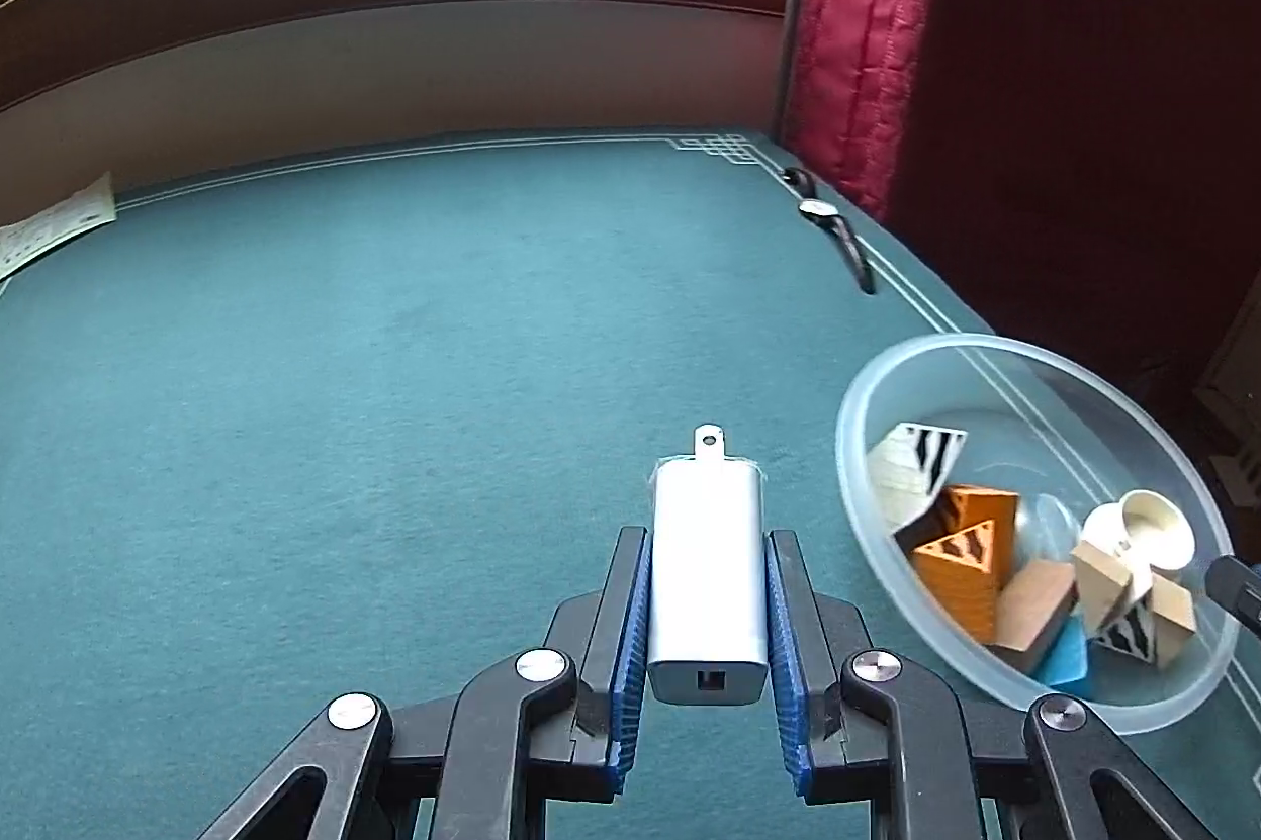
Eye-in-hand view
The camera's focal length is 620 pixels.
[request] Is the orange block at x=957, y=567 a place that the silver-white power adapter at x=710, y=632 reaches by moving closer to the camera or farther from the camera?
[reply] farther
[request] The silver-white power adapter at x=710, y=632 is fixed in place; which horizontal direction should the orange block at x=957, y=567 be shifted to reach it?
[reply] left
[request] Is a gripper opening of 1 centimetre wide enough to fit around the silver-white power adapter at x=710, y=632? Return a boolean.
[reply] False
